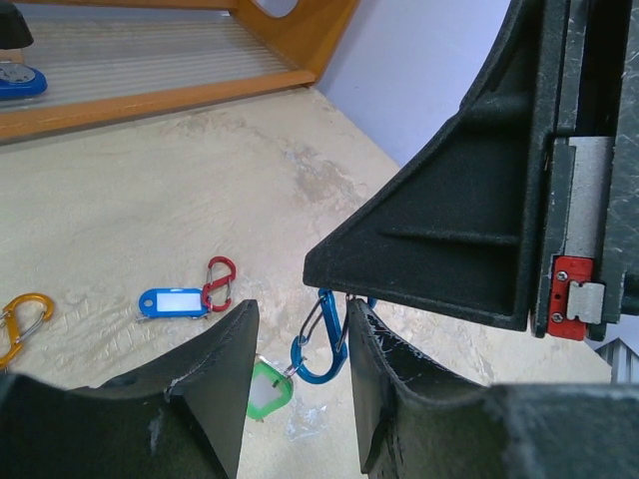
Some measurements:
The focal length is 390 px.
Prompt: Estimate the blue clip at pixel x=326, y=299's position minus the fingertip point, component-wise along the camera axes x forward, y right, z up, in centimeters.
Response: (0.5, 0.9, 0.2)

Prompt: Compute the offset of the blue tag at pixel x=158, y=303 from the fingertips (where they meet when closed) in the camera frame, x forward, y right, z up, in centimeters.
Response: (12.0, -10.7, -1.7)

